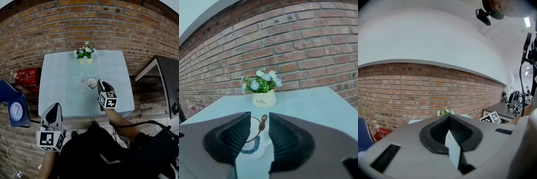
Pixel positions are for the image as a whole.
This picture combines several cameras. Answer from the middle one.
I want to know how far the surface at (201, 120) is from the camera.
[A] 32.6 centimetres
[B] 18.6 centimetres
A
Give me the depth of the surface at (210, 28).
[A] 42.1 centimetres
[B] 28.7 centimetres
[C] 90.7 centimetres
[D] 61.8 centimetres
A
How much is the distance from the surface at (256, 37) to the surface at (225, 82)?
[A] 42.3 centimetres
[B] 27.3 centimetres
A
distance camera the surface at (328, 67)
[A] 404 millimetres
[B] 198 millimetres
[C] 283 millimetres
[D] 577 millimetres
A
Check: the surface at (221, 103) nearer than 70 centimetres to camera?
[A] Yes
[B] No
A
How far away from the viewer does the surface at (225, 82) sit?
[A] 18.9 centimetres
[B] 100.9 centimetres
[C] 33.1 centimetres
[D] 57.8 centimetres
D
